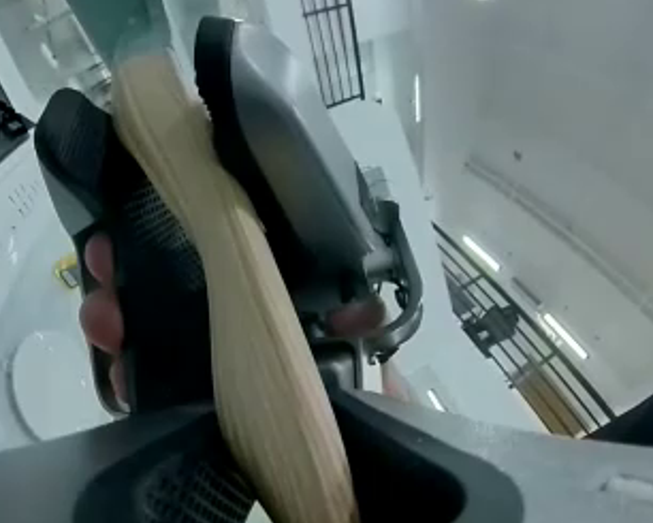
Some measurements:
Can you tell if the spot at (359, 43) is more than 6 m away from the camera?
A. Yes
B. No
B.
If you stretched a string from the spot at (494, 26) straight to the spot at (359, 43), how long would it be?
A. 3.0 m
B. 0.8 m
C. 1.2 m
D. 1.9 m
D.
What's the 3D distance the spot at (511, 1) to the spot at (587, 340)?
A. 5.1 m
B. 7.4 m
A.
Please report the distance between the lens and the spot at (587, 340).
A. 9.3 m
B. 1.0 m
C. 2.2 m
D. 4.5 m
D.
The spot at (255, 240) closer than the spot at (494, 26)?
A. No
B. Yes
B.
What's the z-distance of the spot at (511, 1) from the camera?
A. 3.1 m
B. 6.4 m
A.
